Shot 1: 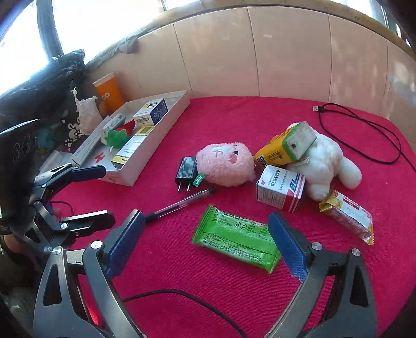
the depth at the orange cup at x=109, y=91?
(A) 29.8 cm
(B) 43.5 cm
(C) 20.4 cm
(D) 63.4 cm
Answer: B
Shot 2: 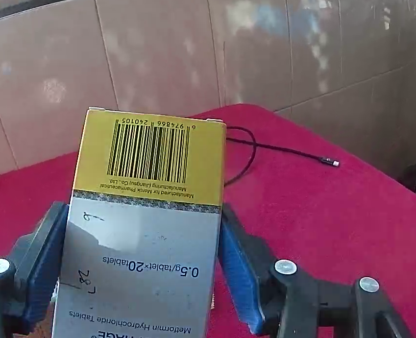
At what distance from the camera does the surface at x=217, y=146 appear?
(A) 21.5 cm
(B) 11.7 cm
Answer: B
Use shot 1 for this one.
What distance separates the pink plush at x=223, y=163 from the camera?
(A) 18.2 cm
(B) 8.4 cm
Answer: A
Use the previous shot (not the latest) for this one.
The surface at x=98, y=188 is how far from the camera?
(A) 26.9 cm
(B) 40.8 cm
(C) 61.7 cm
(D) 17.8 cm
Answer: A
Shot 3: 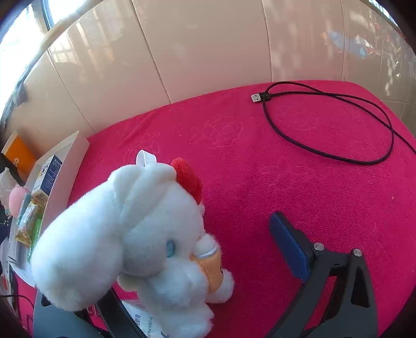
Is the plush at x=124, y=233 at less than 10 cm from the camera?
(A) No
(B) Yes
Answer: B
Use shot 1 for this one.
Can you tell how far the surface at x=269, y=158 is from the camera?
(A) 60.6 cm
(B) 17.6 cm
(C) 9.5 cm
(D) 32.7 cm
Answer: B
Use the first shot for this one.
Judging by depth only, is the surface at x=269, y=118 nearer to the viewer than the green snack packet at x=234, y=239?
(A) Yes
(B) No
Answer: B
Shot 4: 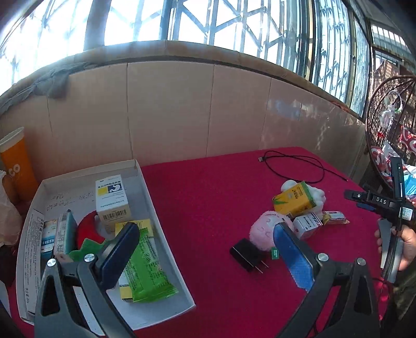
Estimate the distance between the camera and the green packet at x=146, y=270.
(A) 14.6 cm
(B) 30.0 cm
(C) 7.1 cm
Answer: A
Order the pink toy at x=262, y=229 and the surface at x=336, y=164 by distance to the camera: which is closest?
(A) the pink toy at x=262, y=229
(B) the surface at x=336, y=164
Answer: A
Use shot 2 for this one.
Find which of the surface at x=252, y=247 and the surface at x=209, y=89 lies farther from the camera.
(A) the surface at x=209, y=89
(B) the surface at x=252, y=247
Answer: A
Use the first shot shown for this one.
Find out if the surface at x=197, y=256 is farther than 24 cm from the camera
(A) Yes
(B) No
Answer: B
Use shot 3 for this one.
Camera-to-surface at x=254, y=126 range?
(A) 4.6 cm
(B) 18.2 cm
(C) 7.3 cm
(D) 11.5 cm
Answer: B
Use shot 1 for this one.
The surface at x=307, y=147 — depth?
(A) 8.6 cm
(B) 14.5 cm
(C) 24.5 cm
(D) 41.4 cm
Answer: B
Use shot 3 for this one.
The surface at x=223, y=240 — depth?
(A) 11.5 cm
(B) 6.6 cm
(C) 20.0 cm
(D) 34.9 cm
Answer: A
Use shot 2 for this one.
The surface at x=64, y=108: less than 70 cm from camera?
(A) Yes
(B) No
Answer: A
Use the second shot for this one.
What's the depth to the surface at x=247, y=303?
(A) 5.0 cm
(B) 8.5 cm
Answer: B
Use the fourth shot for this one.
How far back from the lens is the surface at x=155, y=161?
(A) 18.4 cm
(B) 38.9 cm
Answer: B
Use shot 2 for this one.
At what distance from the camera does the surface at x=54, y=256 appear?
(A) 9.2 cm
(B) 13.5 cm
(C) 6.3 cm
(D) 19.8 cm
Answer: A
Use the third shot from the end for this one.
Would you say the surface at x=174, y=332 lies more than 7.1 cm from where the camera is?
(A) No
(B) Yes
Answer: B
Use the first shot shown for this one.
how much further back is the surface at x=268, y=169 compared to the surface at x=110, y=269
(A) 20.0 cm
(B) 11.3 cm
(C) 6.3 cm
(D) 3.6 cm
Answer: B
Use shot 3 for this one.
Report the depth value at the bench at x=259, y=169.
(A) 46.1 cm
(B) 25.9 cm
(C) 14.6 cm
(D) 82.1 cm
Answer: C
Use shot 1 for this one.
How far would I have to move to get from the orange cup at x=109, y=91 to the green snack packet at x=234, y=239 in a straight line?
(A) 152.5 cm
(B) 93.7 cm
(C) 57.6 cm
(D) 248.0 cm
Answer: C
